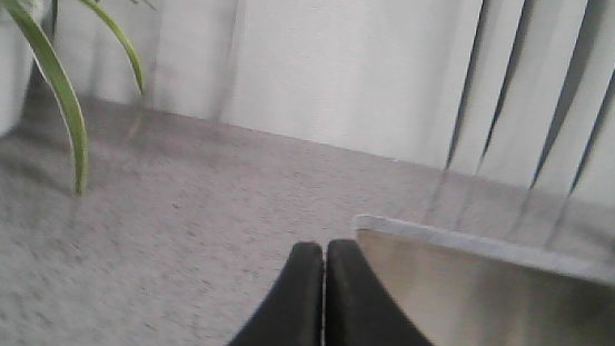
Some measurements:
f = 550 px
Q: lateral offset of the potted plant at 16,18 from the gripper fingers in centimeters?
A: 21.4cm to the left
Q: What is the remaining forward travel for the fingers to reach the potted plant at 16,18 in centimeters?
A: about 30.0cm
